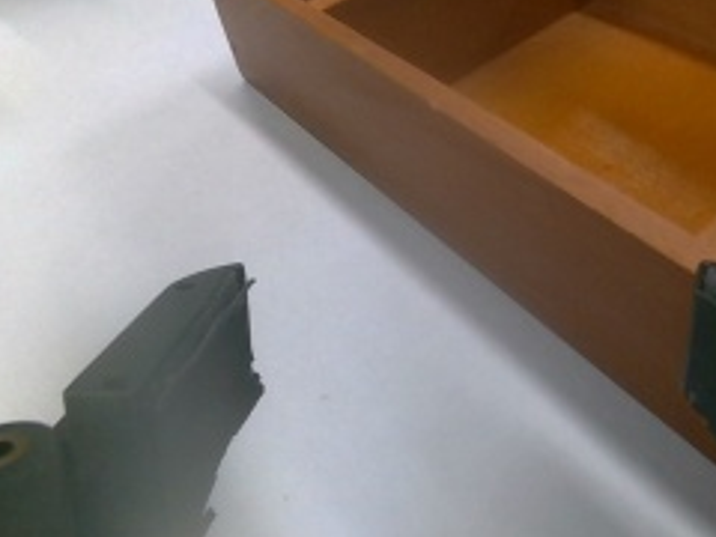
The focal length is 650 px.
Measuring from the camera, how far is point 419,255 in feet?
0.605

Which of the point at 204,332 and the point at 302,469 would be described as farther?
the point at 302,469

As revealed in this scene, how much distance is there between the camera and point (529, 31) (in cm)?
23.5

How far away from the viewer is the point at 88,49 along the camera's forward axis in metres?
0.302

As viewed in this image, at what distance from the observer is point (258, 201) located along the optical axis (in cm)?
21.3

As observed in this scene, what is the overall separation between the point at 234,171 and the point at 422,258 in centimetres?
7.9

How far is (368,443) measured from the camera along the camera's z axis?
0.499ft

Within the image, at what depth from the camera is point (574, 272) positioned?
0.446 feet

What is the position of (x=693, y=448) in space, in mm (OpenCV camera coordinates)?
(72, 39, 134)

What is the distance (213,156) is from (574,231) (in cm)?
14.5

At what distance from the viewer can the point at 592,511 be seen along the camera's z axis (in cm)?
13.1

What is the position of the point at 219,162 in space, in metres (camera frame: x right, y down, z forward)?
(-0.048, -0.037, 0.230)

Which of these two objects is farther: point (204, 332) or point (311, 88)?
point (311, 88)

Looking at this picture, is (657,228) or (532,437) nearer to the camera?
(657,228)

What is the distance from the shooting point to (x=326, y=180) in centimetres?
21.2

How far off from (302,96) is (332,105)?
0.84 inches

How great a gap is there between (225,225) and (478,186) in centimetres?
9.2

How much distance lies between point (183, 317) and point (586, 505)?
96mm

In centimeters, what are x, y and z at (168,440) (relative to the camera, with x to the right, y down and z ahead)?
(-2.0, 1.8, 7.0)

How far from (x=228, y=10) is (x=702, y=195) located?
16.5 centimetres

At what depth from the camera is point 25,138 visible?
26.3 cm

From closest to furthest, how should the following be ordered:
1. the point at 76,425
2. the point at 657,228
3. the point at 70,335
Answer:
the point at 76,425 < the point at 657,228 < the point at 70,335

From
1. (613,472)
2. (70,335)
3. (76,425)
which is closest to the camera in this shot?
(76,425)
